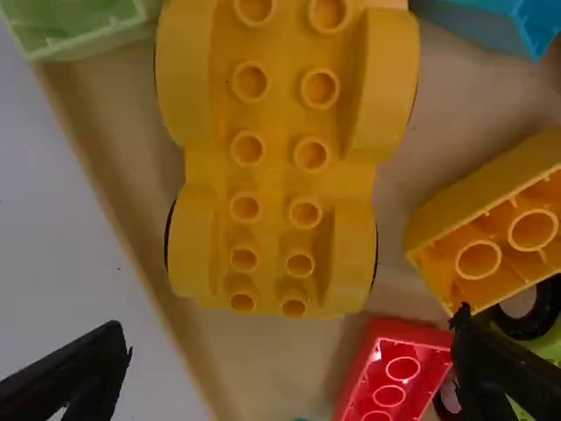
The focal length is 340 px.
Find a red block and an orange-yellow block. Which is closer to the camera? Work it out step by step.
Red block: pixel (401, 364), depth ≈ 13.1 cm
Orange-yellow block: pixel (484, 240), depth ≈ 9.6 cm
Depths: 9.6 < 13.1
Answer: orange-yellow block
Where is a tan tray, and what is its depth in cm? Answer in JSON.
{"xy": [269, 368], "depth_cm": 15.6}
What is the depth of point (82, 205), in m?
0.130
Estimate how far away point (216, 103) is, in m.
0.084
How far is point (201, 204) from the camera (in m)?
0.094
